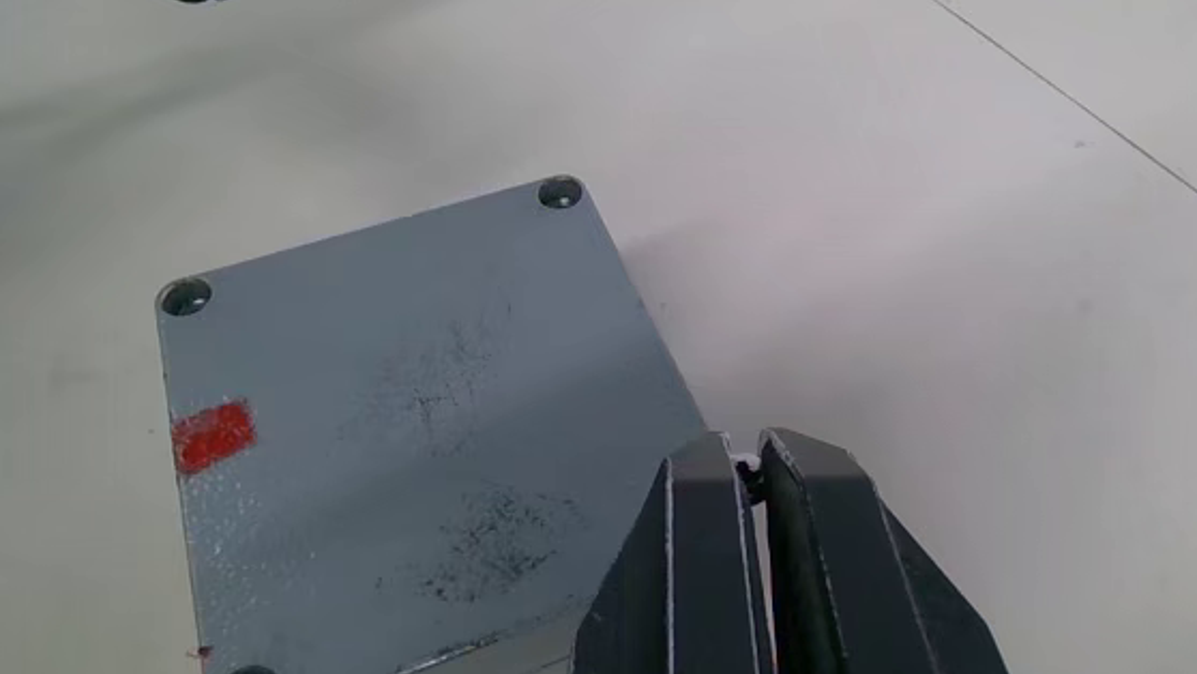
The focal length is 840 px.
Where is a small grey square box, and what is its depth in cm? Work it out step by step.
Pixel: (432, 406)
Edge pixels: (188, 565), (699, 424)
Size in pixels = √((699 − 188)² + (565 − 424)²) = 530 px
Actual size ≈ 7.0 cm
Distance = focal length × actual size / size in pixels = 840 × 7.0 / 530 = 11.1 cm
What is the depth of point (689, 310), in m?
0.20
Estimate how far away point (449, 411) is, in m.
0.12
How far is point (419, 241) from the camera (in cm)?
14.1
